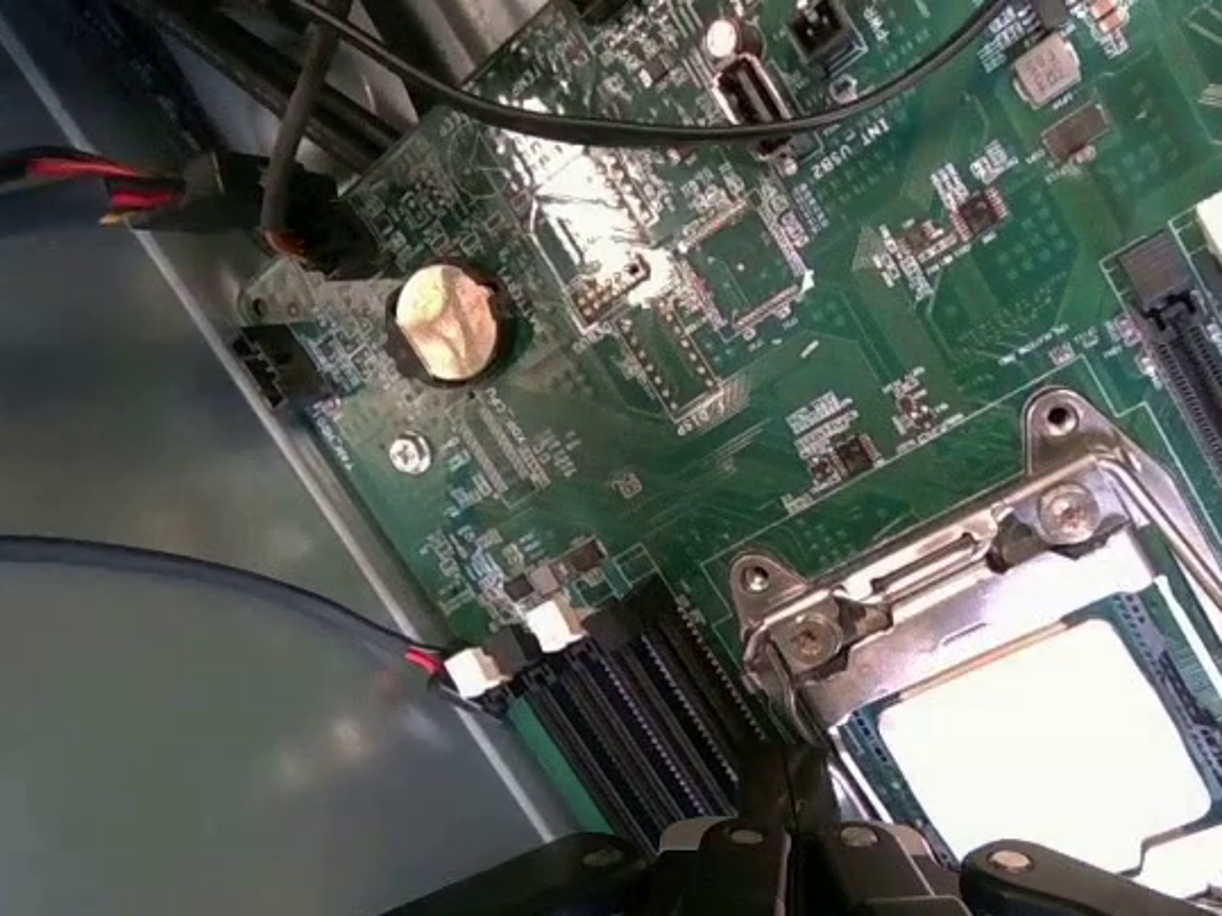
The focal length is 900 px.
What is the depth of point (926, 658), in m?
0.147
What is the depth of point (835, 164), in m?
0.135
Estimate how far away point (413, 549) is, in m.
0.179
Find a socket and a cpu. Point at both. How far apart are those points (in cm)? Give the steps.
Socket: pixel (1023, 515), depth ≈ 13.8 cm
Cpu: pixel (1044, 740), depth ≈ 14.5 cm
Offset across the image ≈ 3.7 cm
Depth offset = 14.5 - 13.8 = 0.7 cm
Total distance = √(offset across the image² + depth offset²) = √(3.7² + 0.7²) = 3.8 cm
